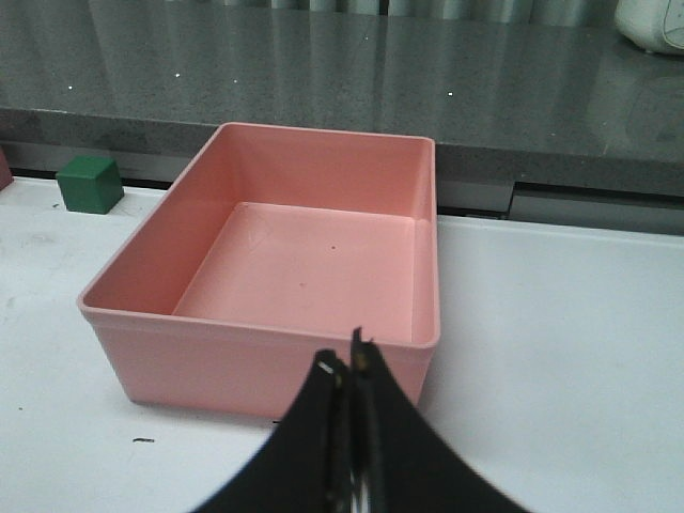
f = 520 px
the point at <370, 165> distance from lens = 23.4 inches
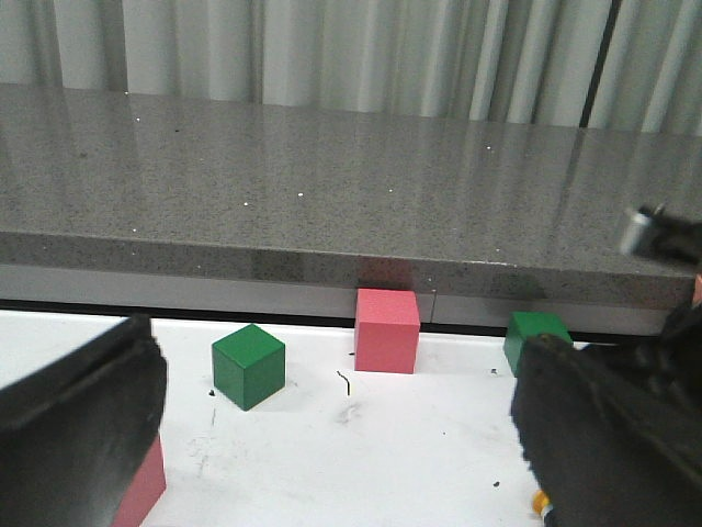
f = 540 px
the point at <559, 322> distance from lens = 21.7 inches
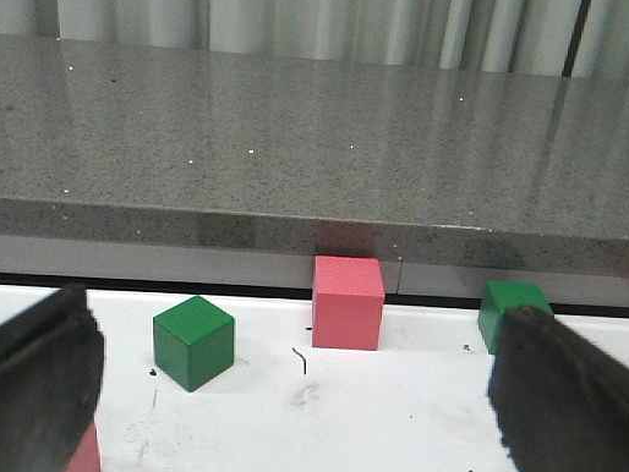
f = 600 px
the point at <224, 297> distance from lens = 23.7 inches
